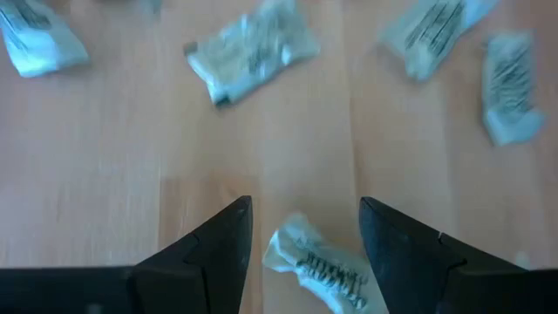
Q: From the camera's point of view, is the surface at column 362, row 61 or the surface at column 387, row 279 farther away?
A: the surface at column 362, row 61
Q: Compute the depth of the surface at column 539, row 126 in camera coordinates. In centimeters, please.
A: about 13.4 centimetres
Q: Give an estimate of the distance between the surface at column 87, row 91 and the surface at column 420, row 26. In centimeters, please.
A: about 16.0 centimetres
Q: How far back from the lens is the surface at column 84, row 27? In centimeters, please.
A: about 13.0 centimetres
Q: How far is it from the surface at column 332, row 97 over to the surface at column 362, row 61? In centimeters, please.
A: about 2.4 centimetres
Q: If I'm looking through this camera, how far away is the surface at column 332, row 97? In centimeters, please.
A: about 13.3 centimetres
Q: The surface at column 87, row 91 closer than 9.3 centimetres to the lens?
A: no
Q: Can you tell how far the surface at column 420, row 26 is from the camera? In centimeters, please.
A: about 13.8 centimetres
